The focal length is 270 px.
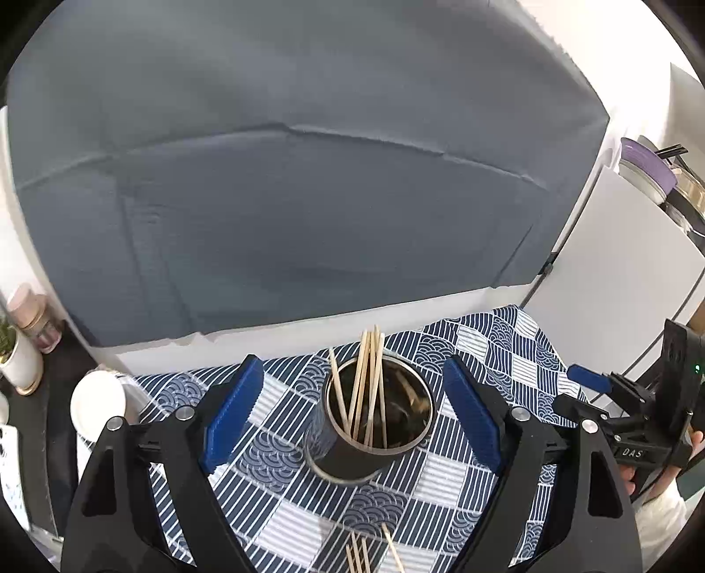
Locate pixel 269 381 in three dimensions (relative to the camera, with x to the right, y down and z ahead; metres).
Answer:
(-0.121, 0.139, 0.373)

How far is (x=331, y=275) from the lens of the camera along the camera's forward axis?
0.413 metres

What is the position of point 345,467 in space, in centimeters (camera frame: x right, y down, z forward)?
(-0.6, 18.6, 23.7)

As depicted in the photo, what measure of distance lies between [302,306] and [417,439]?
0.292 metres

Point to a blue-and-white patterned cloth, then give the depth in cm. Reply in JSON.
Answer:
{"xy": [282, 467], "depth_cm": 28.4}

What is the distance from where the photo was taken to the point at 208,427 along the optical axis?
69 mm

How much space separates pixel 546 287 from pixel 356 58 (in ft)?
2.973

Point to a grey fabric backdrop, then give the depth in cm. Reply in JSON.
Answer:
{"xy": [309, 199], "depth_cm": 30.7}

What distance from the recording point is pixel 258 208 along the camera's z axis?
0.292 m

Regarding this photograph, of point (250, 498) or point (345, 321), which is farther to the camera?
point (345, 321)

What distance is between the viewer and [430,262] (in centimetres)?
48.4

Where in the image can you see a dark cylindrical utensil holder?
(375, 437)

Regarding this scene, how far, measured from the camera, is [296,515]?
9.43 inches

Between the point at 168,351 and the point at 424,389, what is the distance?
41.3 centimetres

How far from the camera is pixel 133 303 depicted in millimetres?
299

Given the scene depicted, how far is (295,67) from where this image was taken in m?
0.194

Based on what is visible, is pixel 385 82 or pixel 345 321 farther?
pixel 345 321

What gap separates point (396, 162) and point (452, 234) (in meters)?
0.193

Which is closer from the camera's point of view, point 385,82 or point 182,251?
point 385,82

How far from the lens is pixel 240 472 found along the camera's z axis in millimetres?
264
